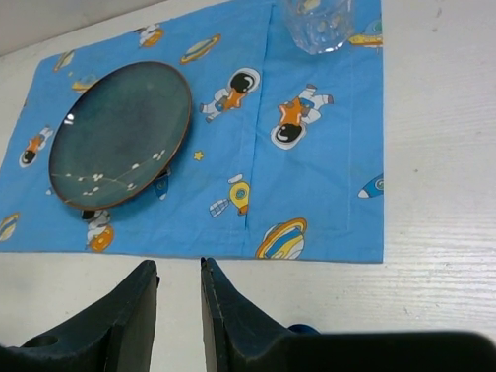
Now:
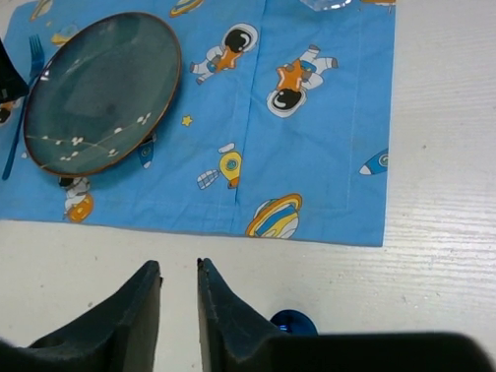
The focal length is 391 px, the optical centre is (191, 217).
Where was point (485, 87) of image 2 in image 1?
[467, 115]
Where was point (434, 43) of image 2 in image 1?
[419, 79]
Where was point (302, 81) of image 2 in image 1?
[302, 116]
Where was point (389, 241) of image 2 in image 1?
[388, 258]
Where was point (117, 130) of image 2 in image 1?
[134, 166]
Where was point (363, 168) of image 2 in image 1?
[361, 192]
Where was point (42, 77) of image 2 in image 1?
[66, 120]
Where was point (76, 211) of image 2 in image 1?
[97, 241]
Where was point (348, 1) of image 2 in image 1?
[340, 45]
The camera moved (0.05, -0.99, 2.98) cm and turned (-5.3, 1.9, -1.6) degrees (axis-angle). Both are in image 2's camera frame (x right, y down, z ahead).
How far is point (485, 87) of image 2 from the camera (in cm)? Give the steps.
Same point in image 1: (467, 115)
Lens distortion: small
With the camera's turn undone = (467, 115) rotated by (5.3, -1.9, 1.6) degrees = (459, 86)
Parallax in x = 459 − 485 = -26 px
Pixels from centre = 459 − 191 = 268 px
Depth = (focal length × move right − pixels from centre × move ahead) / parallax = (391 × 0.05 − 268 × 2.98) / (-26) = (19.55 − 798.64) / (-26) = -779.09 / (-26) = 30.0 cm
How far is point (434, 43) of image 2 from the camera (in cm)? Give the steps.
Same point in image 1: (419, 79)
Lens distortion: small
With the camera's turn undone = (419, 79) rotated by (5.3, -1.9, 1.6) degrees = (414, 46)
Parallax in x = 414 − 434 = -20 px
Pixels from centre = 414 − 191 = 223 px
Depth = (focal length × move right − pixels from centre × move ahead) / parallax = (391 × 0.05 − 223 × 2.98) / (-20) = (19.55 − 664.54) / (-20) = -644.99 / (-20) = 32.2 cm
